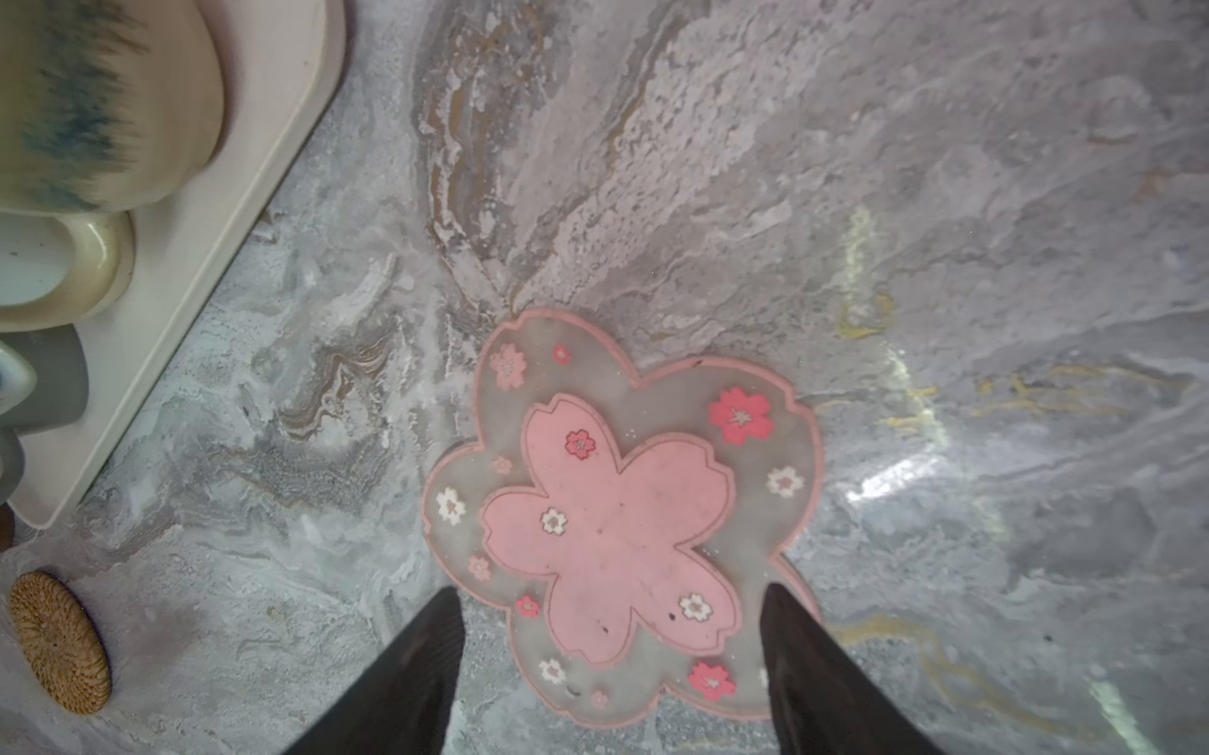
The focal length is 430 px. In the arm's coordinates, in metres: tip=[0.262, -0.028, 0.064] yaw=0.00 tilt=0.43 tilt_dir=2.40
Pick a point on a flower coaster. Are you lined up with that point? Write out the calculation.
Flower coaster: pixel (614, 517)
Where the gripper would land: (655, 496)
Offset right in the picture ≈ -0.015 m
Offset up in the picture ≈ -0.010 m
Picture right, in the arm's axes = (cos(yaw), sin(yaw)) = (cos(0.00), sin(0.00)) = (1.000, 0.000)
Picture up, in the arm's axes = (-sin(yaw), cos(yaw)) = (0.000, 1.000)
Move = offset right · picture right + offset up · picture up = -0.015 · (1.000, 0.000) + (-0.010) · (0.000, 1.000) = (-0.015, -0.010) m
New position = tip + move = (0.262, -0.028) + (-0.015, -0.010) = (0.247, -0.038) m
Length of the move = √((-0.015)² + (-0.010)²) = 0.018 m
Lined up (within 0.02 m)? 0.018 < 0.02, so yes
